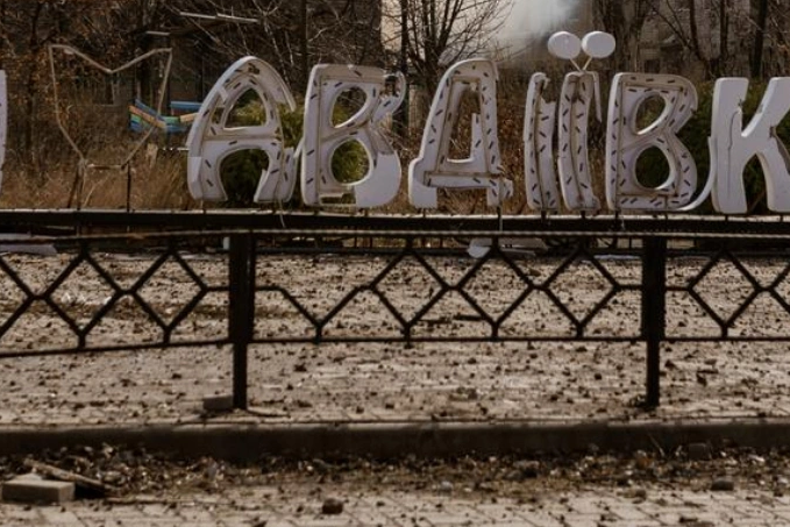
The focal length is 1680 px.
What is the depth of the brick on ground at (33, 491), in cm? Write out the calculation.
Endpoints: (0, 486), (74, 493)
Real size ~ 27.1 cm
Apparent size = sqrt((74 - 0)**2 + (493 - 486)**2) = 74 px
Distance from the camera = focal length * real size / apparent size = 1680 * 27.1 / 74 = 615.2 cm
